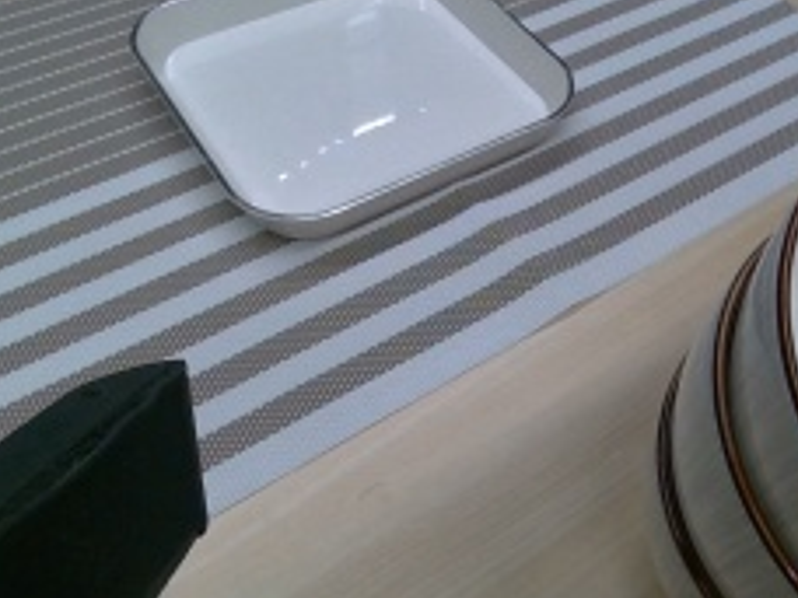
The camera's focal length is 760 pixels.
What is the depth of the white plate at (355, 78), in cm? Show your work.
True size ≈ 14.8 cm
Opposite edges: (196, 142), (497, 8)
Size in pixels = √((497 - 196)² + (142 - 8)²) = 329 px
Distance = focal length · true size / size in pixels = 760 · 14.8 / 329 = 34.2 cm
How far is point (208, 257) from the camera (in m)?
0.279
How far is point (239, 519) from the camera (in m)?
0.226
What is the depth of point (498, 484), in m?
0.237
